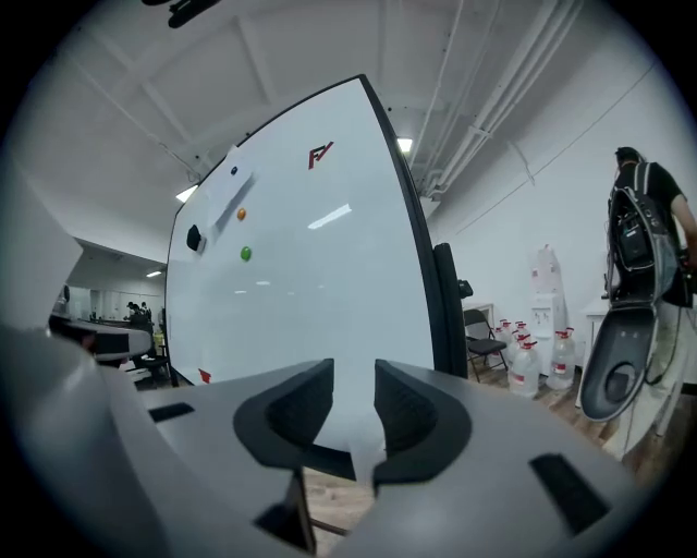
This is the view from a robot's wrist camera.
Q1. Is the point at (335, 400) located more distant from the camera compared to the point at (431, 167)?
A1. no

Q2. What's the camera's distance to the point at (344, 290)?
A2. 23.9 cm.

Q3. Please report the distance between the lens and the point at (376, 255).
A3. It's roughly 22.9 cm from the lens.

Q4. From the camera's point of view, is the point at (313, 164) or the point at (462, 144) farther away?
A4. That's the point at (462, 144).

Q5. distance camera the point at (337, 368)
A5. The point at (337, 368) sits about 22.9 cm away.

